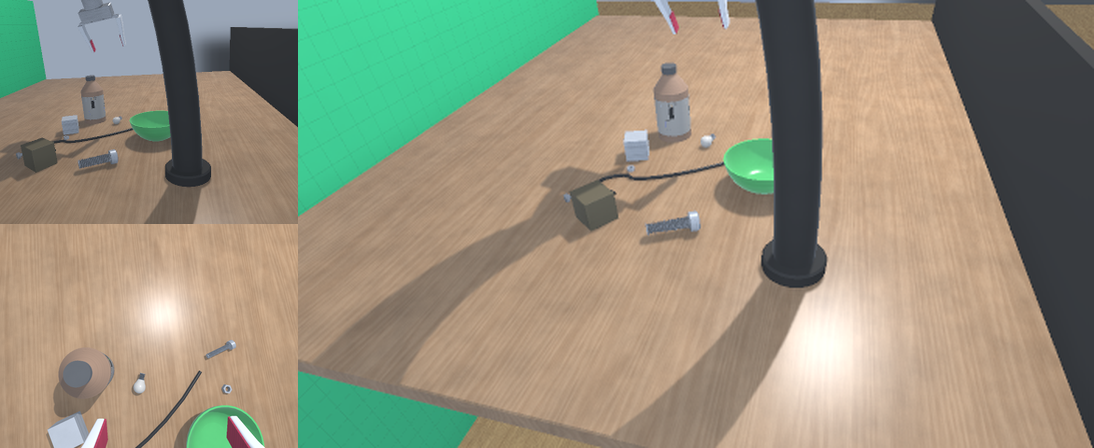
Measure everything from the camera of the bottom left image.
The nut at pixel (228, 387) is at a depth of 38 centimeters.
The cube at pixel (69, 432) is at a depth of 30 centimeters.
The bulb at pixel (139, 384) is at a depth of 34 centimeters.
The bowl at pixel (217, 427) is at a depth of 37 centimeters.
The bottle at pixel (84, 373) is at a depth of 21 centimeters.
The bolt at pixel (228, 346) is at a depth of 38 centimeters.
